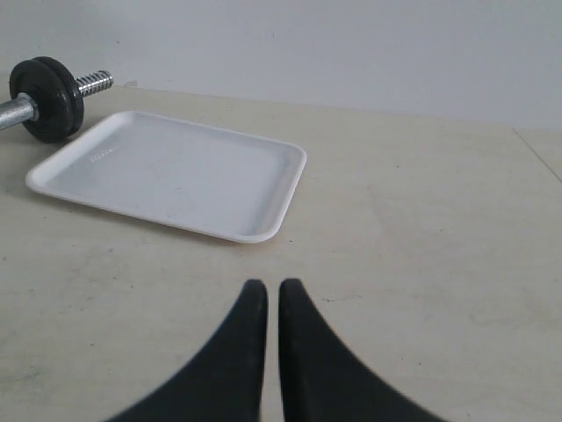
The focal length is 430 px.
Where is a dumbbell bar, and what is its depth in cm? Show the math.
Location: (47, 96)
Edges: (43, 140), (64, 66)
Size in the image = sqrt((64 - 43)^2 + (140 - 66)^2) = 77 px
Actual size: about 9.0 cm
Depth = focal length * actual size / size in the image = 430 * 9.0 / 77 = 50.3 cm
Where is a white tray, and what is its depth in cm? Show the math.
Location: (223, 184)
Edges: (66, 146), (290, 199)
Size in the image = sqrt((290 - 66)^2 + (199 - 146)^2) = 230 px
Actual size: about 26.1 cm
Depth = focal length * actual size / size in the image = 430 * 26.1 / 230 = 48.8 cm
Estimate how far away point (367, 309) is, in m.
0.346
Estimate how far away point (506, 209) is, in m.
0.485
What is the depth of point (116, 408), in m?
0.265
